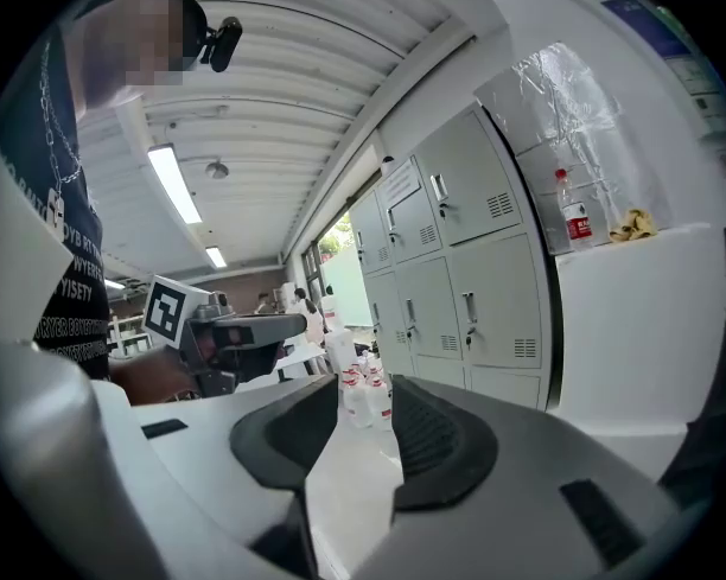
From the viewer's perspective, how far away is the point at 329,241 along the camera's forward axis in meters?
3.302

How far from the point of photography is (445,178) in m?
0.556

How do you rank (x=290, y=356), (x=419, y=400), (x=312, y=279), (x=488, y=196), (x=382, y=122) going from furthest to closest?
(x=312, y=279) > (x=290, y=356) > (x=382, y=122) > (x=488, y=196) > (x=419, y=400)

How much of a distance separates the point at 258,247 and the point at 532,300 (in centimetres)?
483.9

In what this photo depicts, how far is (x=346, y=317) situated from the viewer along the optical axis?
320.0 centimetres

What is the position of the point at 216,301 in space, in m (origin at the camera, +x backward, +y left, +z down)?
(-0.201, 0.195, 0.016)

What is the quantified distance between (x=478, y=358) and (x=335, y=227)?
2908 millimetres

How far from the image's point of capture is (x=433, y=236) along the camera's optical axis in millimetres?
661

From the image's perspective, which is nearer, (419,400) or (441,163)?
(419,400)

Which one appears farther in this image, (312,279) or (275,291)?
(275,291)

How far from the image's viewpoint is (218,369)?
0.175 meters

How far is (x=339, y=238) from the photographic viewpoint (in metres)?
2.948

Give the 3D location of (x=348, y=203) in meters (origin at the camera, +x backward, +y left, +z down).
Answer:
(-2.353, 0.208, -1.208)

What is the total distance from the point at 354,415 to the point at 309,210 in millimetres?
2831

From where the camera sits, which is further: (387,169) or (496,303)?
(387,169)

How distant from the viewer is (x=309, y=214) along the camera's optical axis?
2.788m

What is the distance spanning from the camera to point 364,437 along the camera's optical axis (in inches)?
54.56

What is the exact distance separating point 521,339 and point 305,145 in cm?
232.4

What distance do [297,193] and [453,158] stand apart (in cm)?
254.1

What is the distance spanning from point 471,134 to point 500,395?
92.4cm

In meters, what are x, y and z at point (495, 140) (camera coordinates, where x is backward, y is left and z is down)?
(-0.376, -0.406, -0.461)

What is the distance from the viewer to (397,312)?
91.4 cm

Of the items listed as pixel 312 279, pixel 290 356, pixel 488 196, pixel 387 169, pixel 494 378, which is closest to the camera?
pixel 488 196
